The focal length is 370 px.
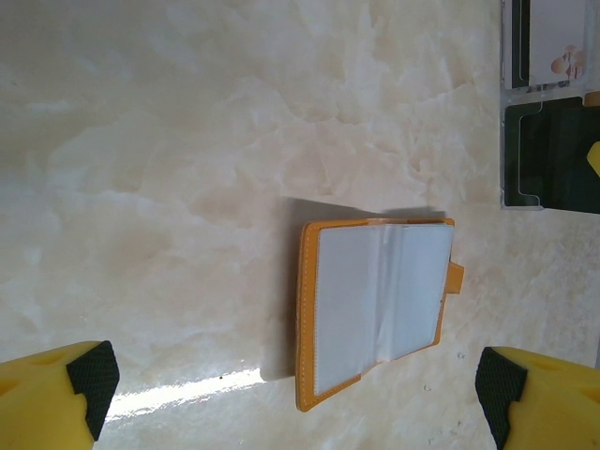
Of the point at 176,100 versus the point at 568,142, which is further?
the point at 568,142

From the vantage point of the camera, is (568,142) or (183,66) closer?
(183,66)

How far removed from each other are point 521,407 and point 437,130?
235 mm

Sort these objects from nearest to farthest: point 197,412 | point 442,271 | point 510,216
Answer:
point 197,412
point 442,271
point 510,216

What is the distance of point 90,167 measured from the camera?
0.145 metres

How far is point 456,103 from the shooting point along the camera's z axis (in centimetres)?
28.6

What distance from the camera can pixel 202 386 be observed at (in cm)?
18.4

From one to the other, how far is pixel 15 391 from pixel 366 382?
232 mm

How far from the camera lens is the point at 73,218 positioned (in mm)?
144

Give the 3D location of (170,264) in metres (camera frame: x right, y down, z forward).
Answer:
(-0.056, 0.017, 0.168)

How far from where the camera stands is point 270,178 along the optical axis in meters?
0.194

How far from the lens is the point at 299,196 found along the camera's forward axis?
20.7cm

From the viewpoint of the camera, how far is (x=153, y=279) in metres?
0.164

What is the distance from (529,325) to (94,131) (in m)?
0.470

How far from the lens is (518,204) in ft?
1.107

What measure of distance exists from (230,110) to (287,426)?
18.3 cm

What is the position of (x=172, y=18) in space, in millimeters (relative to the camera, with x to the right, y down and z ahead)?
(-52, -90, 156)
